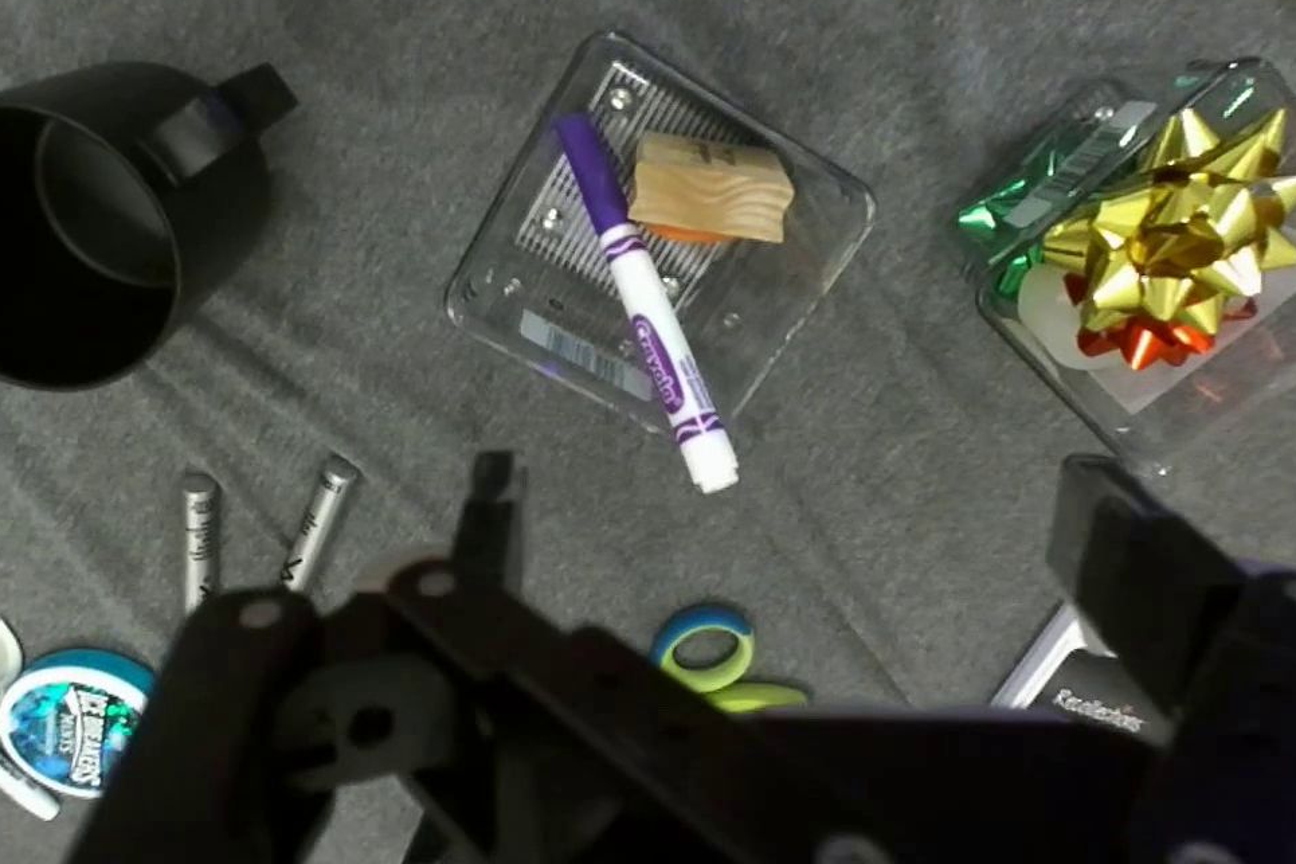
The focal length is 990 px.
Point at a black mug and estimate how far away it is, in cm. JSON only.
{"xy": [69, 190], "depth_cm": 34.6}
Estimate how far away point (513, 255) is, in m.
0.38
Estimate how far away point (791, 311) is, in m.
0.39
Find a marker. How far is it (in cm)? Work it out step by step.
Pixel: (665, 351)
Opposite edges: (569, 114), (722, 487)
Size in pixels = √((722 − 569)² + (487 − 114)²) = 403 px
Physical size ≈ 14.4 cm
Distance = focal length × physical size ÷ size in pixels = 990 × 14.4 ÷ 403 = 35.4 cm
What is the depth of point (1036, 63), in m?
0.35
